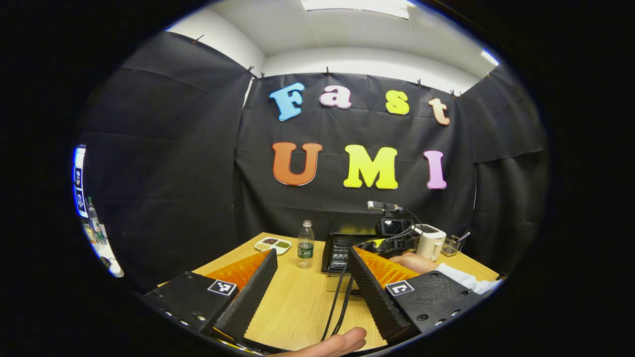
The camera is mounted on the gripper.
In camera coordinates, the spot at pixel (x=216, y=237) has a depth of 79.2 centimeters.
In this photo, of the spot at pixel (x=236, y=174) and the bottle at (x=305, y=245), the one closer to the camera is the bottle at (x=305, y=245).
The depth of the spot at pixel (x=349, y=81) is 99.6 centimeters.
Measured point to point, the spot at pixel (x=297, y=77) and the bottle at (x=305, y=245) are 134.5 centimeters apart.
The distance of the spot at pixel (x=236, y=174) from the spot at pixel (x=280, y=143) is about 39.6 centimeters.
The camera's distance to the spot at pixel (x=297, y=77) comes out to 103.9 centimeters.
From the look of it, the spot at pixel (x=280, y=143) is 103.2 centimeters from the camera.
The spot at pixel (x=278, y=166) sits 101.3 centimeters from the camera.
